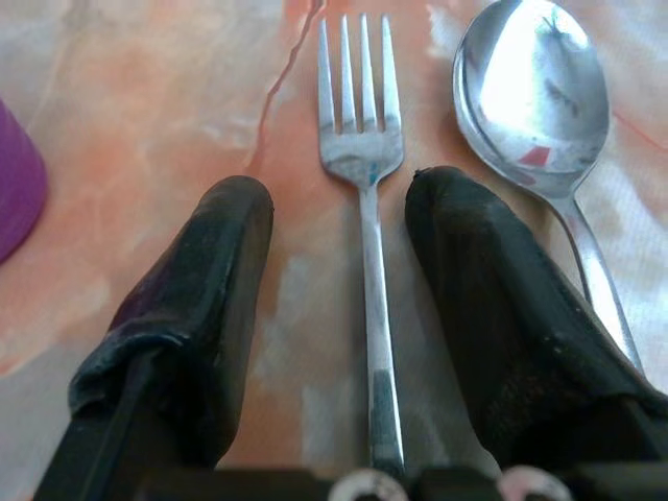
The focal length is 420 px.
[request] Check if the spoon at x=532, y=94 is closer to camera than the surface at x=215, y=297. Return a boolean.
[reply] false
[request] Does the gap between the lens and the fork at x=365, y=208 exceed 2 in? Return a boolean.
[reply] true
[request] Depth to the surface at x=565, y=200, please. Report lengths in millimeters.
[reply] Roughly 102 mm from the viewpoint.
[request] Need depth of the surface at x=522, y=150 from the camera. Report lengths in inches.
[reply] Estimated at 4.1 in.
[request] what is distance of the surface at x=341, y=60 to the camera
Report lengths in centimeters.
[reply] 13.4 cm.
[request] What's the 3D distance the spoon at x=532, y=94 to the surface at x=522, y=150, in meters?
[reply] Around 0.015 m, point to point.
